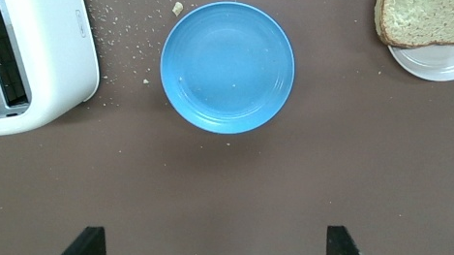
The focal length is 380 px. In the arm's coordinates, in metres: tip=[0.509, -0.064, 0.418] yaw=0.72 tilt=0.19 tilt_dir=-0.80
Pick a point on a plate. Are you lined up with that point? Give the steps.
Plate: at (226, 56)
Going straight down, the gripper lands at: (231, 58)
Gap right in the image ~ -0.009 m
Gap up in the image ~ 0.002 m
Image right, in the arm's axes = (cos(yaw), sin(yaw)) = (cos(0.72), sin(0.72)) = (0.752, 0.659)
Image up, in the arm's axes = (-sin(yaw), cos(yaw)) = (-0.659, 0.752)
Move = gap right * image right + gap up * image up = -0.009 * (0.752, 0.659) + 0.002 * (-0.659, 0.752) = (-0.008, -0.004) m
New position = tip + move = (0.509, -0.064) + (-0.008, -0.004) = (0.501, -0.068) m
Length of the move = sqrt((-0.008)**2 + (-0.004)**2) = 0.009 m
Lined up (within 0.02 m)? 0.009 < 0.02, so yes
